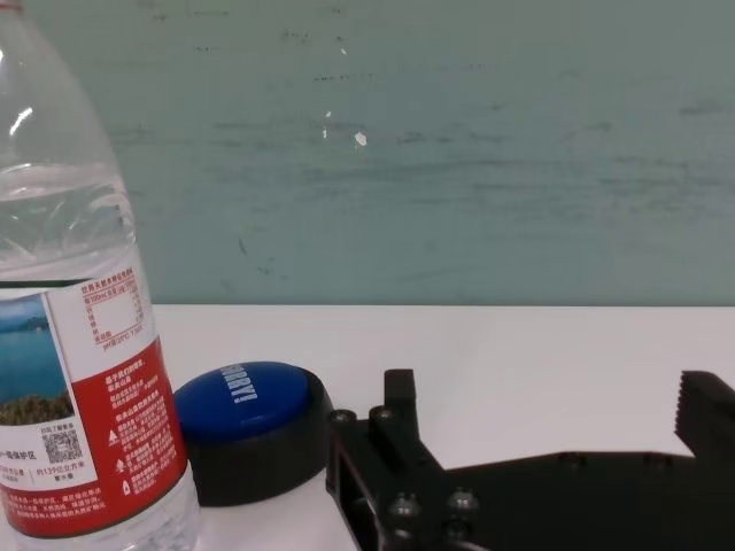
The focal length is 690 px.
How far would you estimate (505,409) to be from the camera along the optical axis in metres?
0.36

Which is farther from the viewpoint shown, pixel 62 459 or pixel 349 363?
pixel 349 363

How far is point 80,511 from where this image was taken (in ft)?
0.74

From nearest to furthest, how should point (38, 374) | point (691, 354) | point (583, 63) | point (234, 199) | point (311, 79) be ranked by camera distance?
point (38, 374), point (691, 354), point (583, 63), point (311, 79), point (234, 199)

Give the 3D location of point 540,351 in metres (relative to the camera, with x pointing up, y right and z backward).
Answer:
(-0.040, 0.097, -0.416)

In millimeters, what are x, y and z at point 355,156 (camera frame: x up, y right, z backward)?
(89, -16, -483)

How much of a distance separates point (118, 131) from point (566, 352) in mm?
361

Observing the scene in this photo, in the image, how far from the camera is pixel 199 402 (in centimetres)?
31.0

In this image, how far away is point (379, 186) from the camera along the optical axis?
1.594 feet

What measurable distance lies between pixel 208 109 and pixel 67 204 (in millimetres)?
309

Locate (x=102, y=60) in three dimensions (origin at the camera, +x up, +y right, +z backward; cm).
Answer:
(16.3, -19.9, -50.8)

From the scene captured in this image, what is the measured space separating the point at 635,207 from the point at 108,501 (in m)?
0.35

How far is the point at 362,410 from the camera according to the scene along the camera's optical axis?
1.212 ft

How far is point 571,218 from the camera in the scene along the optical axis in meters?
0.46

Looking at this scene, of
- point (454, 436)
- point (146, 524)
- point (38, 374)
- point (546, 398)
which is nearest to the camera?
point (38, 374)

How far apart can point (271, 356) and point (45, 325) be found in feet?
0.80

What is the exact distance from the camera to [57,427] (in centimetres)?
21.7

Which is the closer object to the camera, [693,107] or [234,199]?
[693,107]

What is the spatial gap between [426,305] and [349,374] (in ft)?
0.37

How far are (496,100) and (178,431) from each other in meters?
0.29

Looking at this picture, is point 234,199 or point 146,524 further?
point 234,199

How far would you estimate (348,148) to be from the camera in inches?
18.98

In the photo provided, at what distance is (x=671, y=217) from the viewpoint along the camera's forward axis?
0.44 meters
